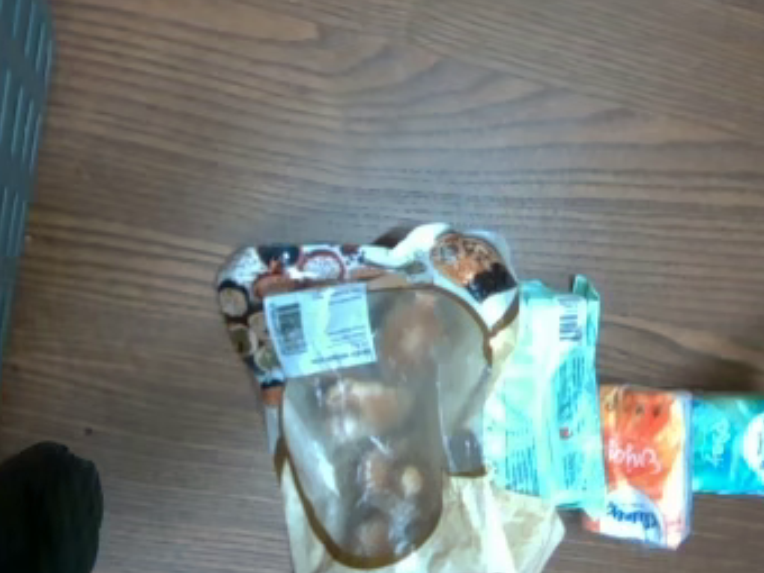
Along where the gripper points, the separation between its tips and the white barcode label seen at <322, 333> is 21.1 cm.
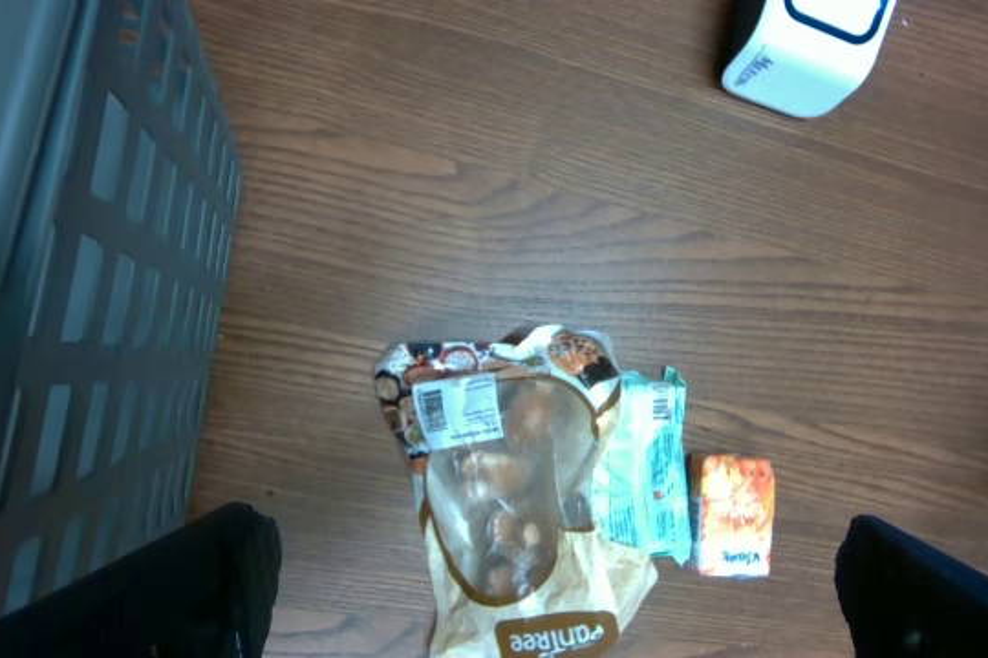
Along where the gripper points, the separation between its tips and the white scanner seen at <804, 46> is 35.4 cm.
